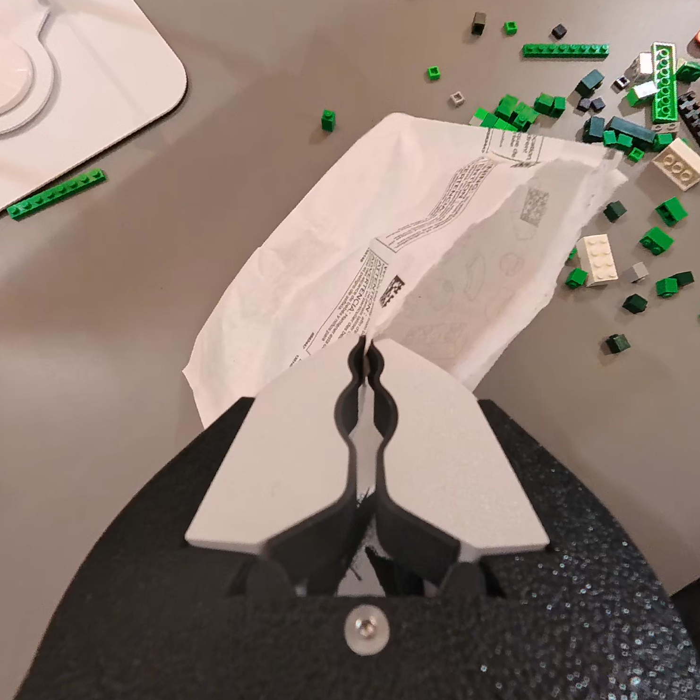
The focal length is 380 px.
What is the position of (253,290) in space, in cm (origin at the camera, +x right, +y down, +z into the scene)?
(-5.4, -3.3, 21.8)

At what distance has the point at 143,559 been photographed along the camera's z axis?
61 mm

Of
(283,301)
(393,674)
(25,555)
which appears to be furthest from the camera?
(25,555)

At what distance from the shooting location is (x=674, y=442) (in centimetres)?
23.6

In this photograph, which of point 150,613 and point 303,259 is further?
point 303,259

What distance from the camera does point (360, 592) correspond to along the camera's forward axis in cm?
21.9

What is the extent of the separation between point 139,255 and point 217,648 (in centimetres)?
26.4

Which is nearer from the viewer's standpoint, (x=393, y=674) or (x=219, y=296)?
(x=393, y=674)

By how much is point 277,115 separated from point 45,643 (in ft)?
1.011

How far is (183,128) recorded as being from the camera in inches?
10.93

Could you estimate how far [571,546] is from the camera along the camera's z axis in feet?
0.200

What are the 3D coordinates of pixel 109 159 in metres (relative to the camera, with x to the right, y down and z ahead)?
(-0.164, -0.130, 0.273)

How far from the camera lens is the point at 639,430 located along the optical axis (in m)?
0.237

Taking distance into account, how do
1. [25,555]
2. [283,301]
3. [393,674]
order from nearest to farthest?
1. [393,674]
2. [283,301]
3. [25,555]

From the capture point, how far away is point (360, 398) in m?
0.140

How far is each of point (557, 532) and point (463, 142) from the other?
15.7cm

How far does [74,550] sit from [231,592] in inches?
9.21

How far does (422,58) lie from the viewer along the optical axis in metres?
0.290

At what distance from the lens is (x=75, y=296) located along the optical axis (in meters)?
0.254

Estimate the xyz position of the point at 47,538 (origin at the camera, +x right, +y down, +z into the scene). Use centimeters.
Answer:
(-17.7, 11.1, 22.5)

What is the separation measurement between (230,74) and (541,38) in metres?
0.234

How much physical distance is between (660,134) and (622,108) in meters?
0.034
